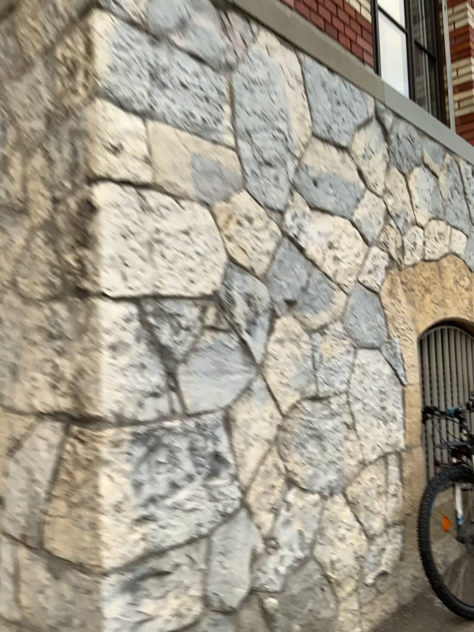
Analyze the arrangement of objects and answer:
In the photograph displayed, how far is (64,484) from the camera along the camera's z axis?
159cm

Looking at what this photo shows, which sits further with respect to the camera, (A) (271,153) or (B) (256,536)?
(A) (271,153)

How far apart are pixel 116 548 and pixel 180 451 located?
352mm

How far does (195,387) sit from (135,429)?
27cm

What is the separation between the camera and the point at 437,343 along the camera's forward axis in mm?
3379

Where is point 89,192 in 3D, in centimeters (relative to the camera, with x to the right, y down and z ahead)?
(-45, -36, 162)

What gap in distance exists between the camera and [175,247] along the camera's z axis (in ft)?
5.87

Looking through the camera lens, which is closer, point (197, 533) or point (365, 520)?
point (197, 533)

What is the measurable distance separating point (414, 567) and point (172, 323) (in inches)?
83.8

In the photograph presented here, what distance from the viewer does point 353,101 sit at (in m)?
2.78

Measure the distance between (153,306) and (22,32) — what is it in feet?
3.89

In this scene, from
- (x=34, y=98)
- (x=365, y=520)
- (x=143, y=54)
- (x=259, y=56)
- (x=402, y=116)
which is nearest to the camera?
(x=143, y=54)

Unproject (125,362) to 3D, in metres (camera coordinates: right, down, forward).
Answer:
(-0.34, 0.17, 1.62)

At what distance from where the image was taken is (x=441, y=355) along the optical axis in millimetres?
3385

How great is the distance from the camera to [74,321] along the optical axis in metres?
1.64

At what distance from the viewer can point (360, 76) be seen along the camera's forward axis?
2.89 meters

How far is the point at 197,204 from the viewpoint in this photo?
1.89m

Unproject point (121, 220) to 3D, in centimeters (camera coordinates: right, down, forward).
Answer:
(-36, -28, 166)

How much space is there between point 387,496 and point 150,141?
209 cm

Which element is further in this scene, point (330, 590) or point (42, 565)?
point (330, 590)

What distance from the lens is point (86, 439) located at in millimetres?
1581

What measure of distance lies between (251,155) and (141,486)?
1.33 m

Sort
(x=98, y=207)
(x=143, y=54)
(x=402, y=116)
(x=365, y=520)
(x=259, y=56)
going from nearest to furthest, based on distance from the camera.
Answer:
1. (x=98, y=207)
2. (x=143, y=54)
3. (x=259, y=56)
4. (x=365, y=520)
5. (x=402, y=116)
